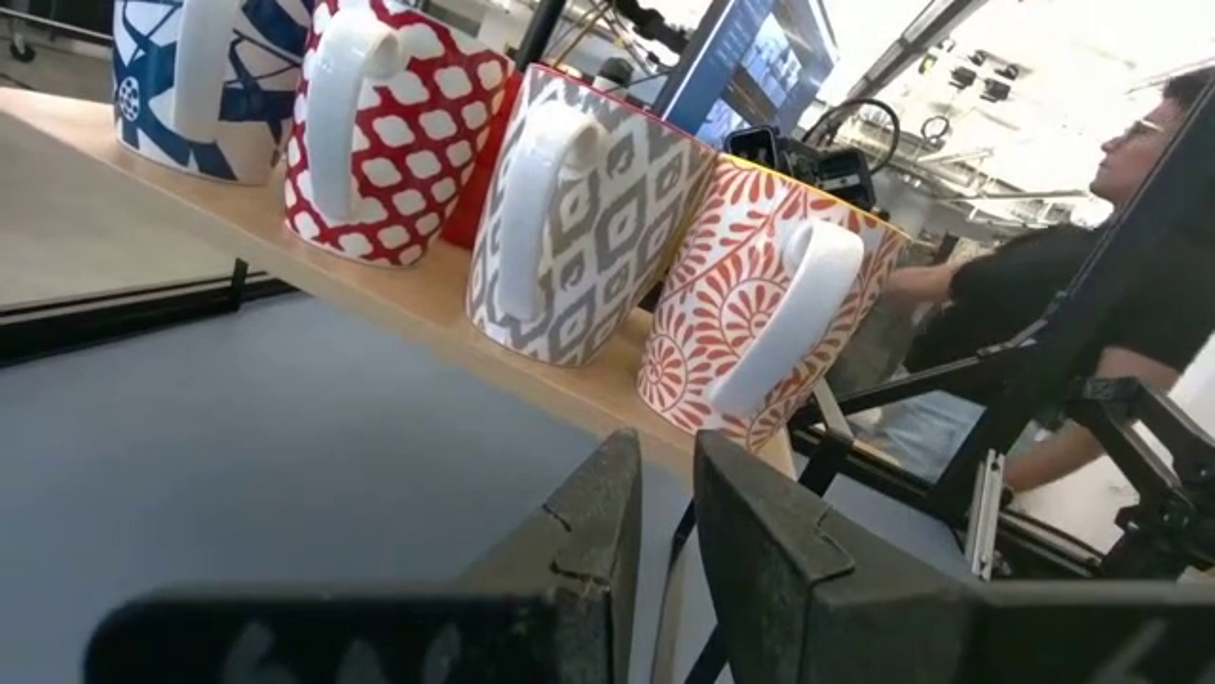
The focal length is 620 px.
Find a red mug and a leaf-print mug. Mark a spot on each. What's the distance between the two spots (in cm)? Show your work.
Red mug: at (407, 92), depth ≈ 24.4 cm
Leaf-print mug: at (786, 257), depth ≈ 21.8 cm
Gap in the image plane ≈ 16.0 cm
Depth gap = 24.4 - 21.8 = 2.6 cm
Distance = √(gap in the image plane² + depth gap²) = √(16.0² + 2.6²) = 16.2 cm
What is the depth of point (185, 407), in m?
0.362
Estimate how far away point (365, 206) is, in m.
0.262
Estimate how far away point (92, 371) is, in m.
0.357
